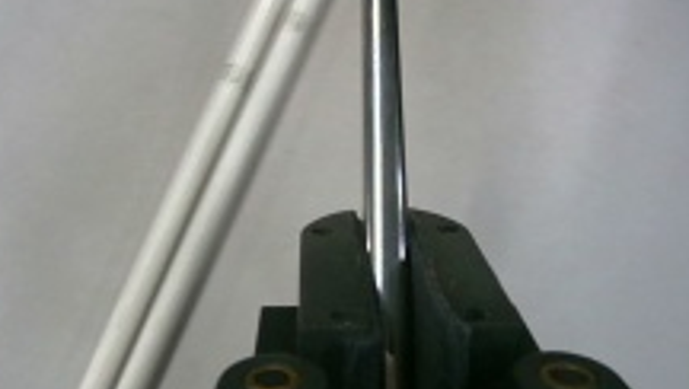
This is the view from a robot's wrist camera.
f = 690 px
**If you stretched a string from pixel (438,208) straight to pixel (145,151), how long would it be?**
0.077m.

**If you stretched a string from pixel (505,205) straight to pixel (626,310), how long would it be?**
0.037m.

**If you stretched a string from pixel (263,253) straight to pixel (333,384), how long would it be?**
0.095m.

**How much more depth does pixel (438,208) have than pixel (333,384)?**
0.095m.

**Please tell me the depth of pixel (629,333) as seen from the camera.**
0.161m.

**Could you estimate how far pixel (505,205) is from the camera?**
0.172m.

